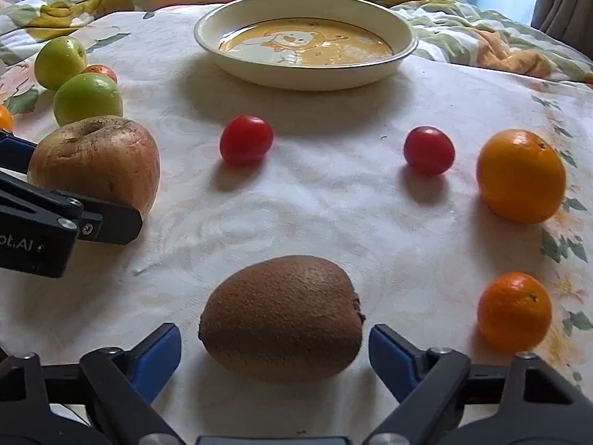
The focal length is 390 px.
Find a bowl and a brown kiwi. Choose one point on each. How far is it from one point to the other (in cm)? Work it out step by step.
Bowl: pixel (224, 22), depth ≈ 34.2 cm
Brown kiwi: pixel (285, 321), depth ≈ 13.0 cm
Offset across the image ≈ 24.5 cm
Depth offset = 34.2 - 13.0 = 21.2 cm
Straight-line distance = √(offset across the image² + depth offset²) = √(24.5² + 21.2²) = 32.4 cm
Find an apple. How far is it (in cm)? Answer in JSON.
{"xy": [61, 58], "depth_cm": 29.1}
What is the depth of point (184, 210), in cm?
21.3
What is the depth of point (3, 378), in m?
0.070
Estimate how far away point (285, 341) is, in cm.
12.9
